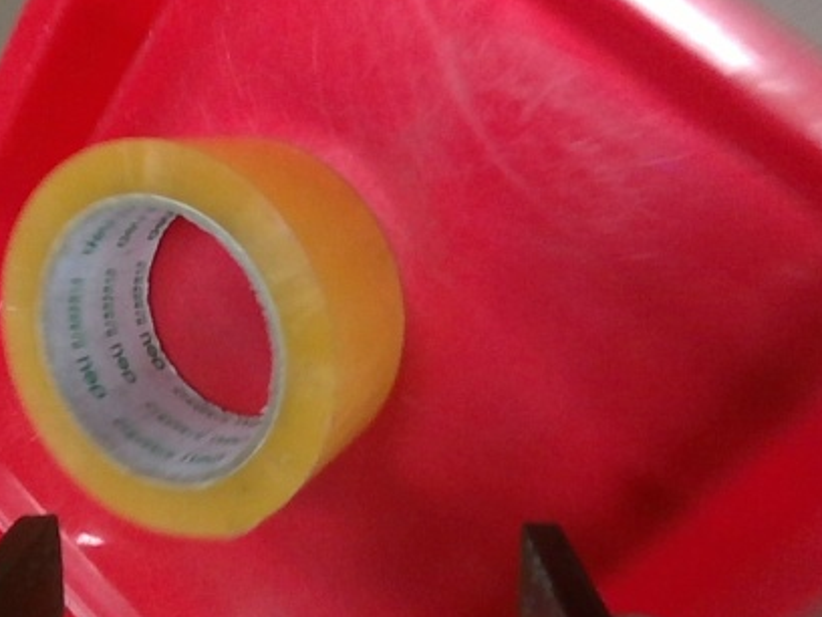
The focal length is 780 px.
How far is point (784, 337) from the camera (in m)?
0.20
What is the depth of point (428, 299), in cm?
23.6
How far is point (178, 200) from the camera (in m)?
0.20
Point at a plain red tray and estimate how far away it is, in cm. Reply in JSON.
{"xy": [696, 273], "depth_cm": 20.3}
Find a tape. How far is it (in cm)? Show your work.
Position in the image: (180, 464)
Edge pixels: (5, 338), (401, 338)
Size in pixels = 401 - 5 = 396 px
Actual size ≈ 12.4 cm
Depth = focal length * actual size / size in pixels = 780 * 12.4 / 396 = 24.4 cm
